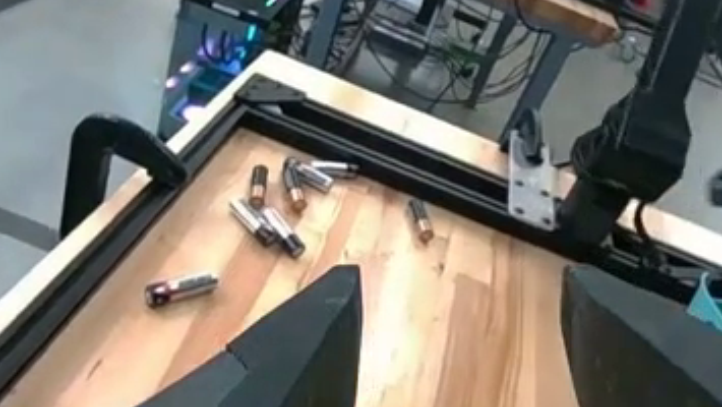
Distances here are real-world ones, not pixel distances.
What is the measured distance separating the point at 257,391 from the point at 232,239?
0.480 metres

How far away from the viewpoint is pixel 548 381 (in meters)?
0.515

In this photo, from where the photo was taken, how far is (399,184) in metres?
0.662

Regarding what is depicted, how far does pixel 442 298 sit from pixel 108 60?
2096 millimetres

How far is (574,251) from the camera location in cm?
65.9

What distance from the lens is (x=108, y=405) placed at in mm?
394

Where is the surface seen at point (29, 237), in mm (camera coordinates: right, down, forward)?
(-781, 78, 1620)

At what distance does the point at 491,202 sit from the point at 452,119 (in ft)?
6.249

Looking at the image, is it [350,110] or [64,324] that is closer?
[64,324]

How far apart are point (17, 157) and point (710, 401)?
2007 millimetres

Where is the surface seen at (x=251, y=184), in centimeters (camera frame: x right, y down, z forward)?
(-9.5, -1.7, 59.1)

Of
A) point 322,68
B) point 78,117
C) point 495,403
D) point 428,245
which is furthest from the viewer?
point 78,117

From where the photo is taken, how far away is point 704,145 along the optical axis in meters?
3.366

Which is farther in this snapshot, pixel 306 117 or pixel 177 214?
pixel 306 117

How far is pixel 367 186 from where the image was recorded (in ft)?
2.142

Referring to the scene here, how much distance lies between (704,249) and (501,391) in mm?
400

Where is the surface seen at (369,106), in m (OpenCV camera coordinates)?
(0.011, -0.113, 0.772)

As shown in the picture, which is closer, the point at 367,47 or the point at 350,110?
the point at 350,110

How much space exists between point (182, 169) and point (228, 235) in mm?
64

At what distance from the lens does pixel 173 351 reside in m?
0.437

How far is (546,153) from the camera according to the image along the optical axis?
778 millimetres

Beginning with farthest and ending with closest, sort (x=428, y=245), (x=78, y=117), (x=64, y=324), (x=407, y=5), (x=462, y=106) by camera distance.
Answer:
(x=407, y=5), (x=462, y=106), (x=78, y=117), (x=428, y=245), (x=64, y=324)

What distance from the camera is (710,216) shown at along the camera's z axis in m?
2.801
